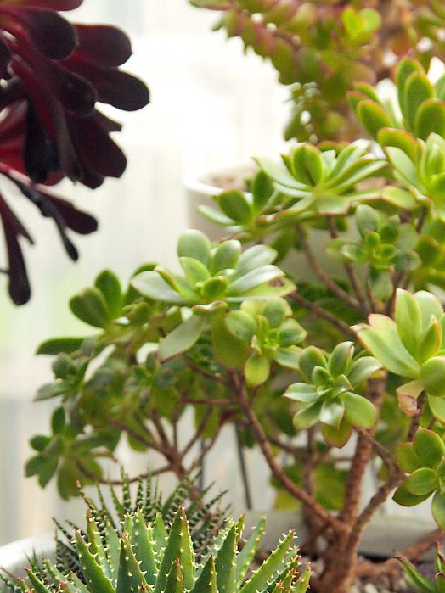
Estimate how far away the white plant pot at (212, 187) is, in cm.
114.1
